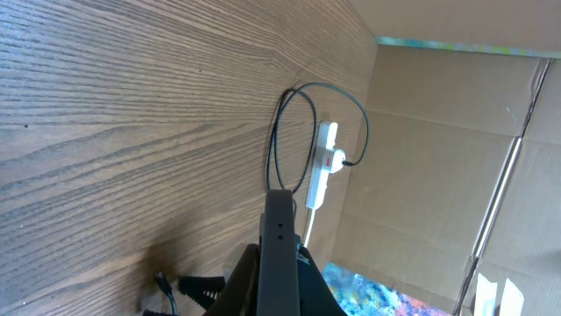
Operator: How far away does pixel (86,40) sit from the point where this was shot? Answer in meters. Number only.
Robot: 0.191
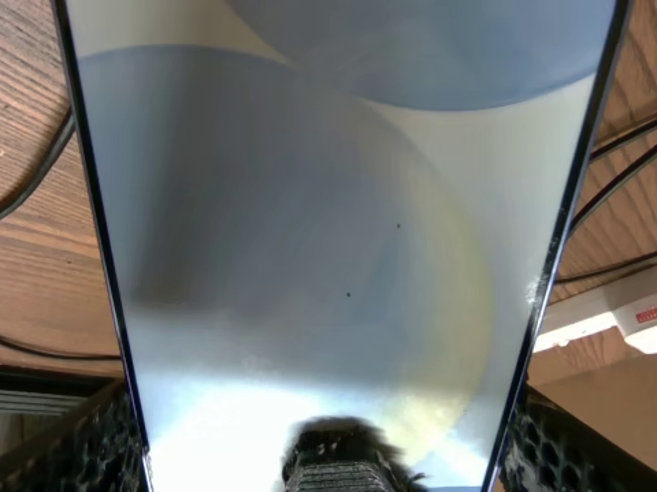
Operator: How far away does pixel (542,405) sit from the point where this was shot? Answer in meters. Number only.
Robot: 0.079
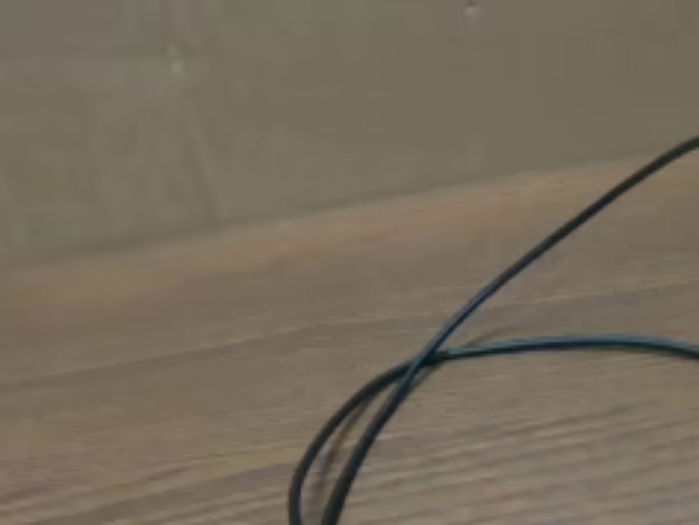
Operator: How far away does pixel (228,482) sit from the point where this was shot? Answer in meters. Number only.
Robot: 0.418
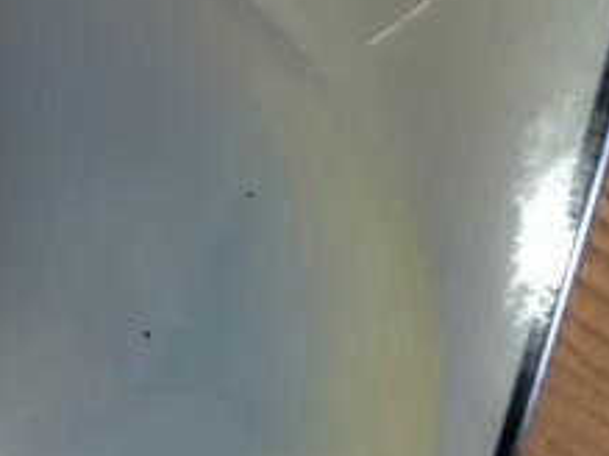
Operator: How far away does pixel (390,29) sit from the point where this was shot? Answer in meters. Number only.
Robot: 0.071
